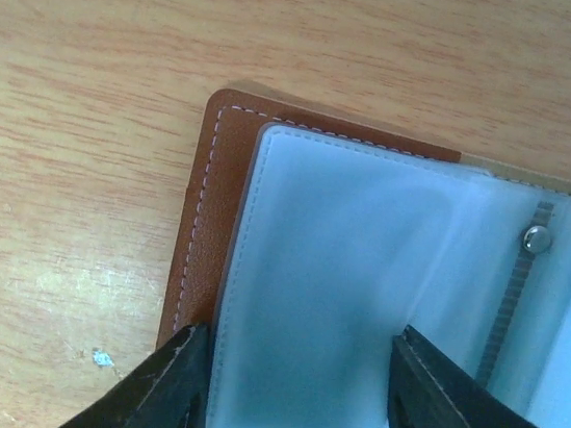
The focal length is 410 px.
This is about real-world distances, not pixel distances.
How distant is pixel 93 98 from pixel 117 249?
34 mm

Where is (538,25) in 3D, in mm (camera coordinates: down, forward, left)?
(-43, 89, -57)

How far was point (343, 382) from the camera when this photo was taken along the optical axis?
93mm

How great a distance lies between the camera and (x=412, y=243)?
0.088 metres

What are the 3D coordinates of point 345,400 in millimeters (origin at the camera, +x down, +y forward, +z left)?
(43, 94, -14)

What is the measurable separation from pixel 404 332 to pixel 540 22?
0.076 m

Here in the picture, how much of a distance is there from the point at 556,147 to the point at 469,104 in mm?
24

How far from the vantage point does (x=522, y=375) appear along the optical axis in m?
0.095

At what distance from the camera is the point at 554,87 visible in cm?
9.2

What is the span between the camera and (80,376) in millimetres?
102

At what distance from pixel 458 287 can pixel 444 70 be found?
49 mm

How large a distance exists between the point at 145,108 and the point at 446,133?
6.9 centimetres

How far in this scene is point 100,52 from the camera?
8.8 cm

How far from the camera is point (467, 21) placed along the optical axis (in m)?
0.089

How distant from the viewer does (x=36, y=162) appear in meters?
0.092

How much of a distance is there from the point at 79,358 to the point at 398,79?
10.1cm

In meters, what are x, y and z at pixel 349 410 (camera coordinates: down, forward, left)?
(0.045, 0.095, -0.015)

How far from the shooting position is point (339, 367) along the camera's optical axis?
9.3 cm
